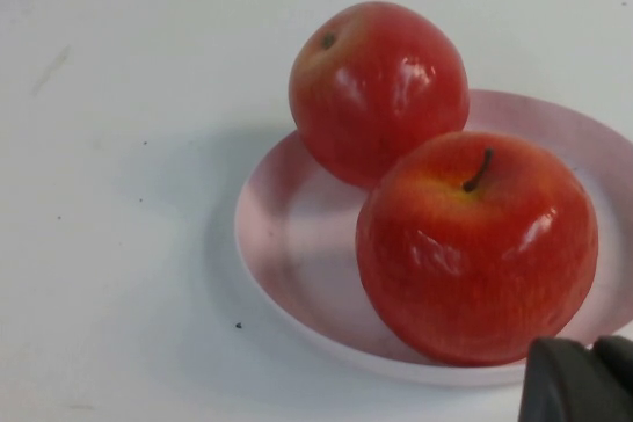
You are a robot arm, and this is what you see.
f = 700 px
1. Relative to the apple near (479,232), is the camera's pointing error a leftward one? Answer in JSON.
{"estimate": "yes"}
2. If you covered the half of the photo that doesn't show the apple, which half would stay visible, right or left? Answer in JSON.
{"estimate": "right"}
